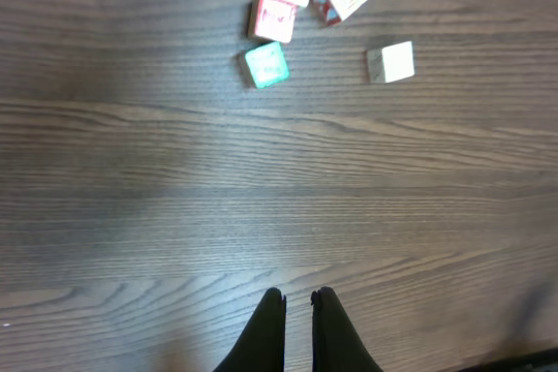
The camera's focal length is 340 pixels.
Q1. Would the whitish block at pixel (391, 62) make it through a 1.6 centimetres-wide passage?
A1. no

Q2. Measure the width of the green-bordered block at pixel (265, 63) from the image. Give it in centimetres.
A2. roughly 3 centimetres

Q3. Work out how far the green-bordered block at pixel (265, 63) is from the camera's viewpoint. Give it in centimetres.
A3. It's 26 centimetres away.

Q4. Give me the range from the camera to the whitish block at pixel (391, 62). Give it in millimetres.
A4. 298 millimetres, roughly.

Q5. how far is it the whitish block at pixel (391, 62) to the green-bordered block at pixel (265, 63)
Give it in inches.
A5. Just about 5 inches.

